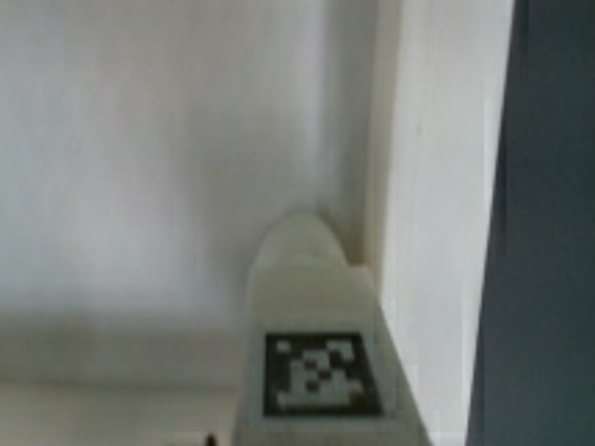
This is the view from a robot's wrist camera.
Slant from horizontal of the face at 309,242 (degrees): 85°
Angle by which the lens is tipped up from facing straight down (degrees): 14°
